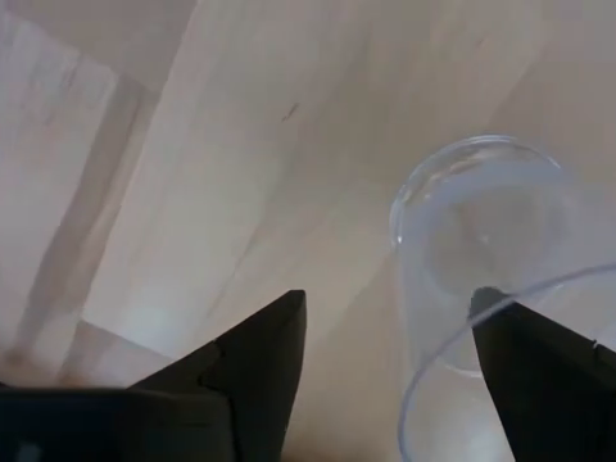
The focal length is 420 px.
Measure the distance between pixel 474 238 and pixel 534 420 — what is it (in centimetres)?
8.5

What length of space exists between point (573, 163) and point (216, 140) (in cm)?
12.0

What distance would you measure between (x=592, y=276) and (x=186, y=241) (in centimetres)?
15.5

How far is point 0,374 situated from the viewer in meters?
0.198

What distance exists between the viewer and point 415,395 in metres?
0.184

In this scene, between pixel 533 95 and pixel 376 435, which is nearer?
pixel 533 95

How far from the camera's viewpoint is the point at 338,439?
0.200 m

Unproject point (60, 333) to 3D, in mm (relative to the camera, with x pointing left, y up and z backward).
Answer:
(103, -43, -185)

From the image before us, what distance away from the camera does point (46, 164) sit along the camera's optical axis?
15.1 cm

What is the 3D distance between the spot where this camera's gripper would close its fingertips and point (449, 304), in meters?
0.064

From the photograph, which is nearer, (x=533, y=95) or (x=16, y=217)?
(x=533, y=95)

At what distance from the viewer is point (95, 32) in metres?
0.130

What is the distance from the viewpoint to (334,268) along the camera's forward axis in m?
0.158

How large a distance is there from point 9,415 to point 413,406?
178mm

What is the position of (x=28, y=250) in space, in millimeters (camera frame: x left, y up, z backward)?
(105, -8, -167)

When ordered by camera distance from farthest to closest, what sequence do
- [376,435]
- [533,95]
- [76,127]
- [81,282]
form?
1. [376,435]
2. [81,282]
3. [76,127]
4. [533,95]

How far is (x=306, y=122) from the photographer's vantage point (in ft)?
0.444

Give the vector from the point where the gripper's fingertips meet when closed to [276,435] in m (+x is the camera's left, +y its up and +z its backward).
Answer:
(0.027, -0.017, 0.032)

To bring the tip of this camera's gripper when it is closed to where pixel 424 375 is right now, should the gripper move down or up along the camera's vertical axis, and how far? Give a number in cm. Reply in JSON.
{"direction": "down", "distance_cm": 4.3}

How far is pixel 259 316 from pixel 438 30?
0.315ft

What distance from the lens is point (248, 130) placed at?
0.454 feet

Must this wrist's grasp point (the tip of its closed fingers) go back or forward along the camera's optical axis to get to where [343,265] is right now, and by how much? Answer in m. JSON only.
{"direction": "forward", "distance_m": 0.050}

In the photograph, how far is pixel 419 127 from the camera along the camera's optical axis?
13.2 cm

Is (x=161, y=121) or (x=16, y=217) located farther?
(x=16, y=217)

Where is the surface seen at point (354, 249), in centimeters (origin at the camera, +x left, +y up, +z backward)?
(-1.8, -0.7, -15.4)

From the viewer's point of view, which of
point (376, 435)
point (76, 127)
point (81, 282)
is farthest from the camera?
point (376, 435)

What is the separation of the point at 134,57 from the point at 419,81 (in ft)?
0.286
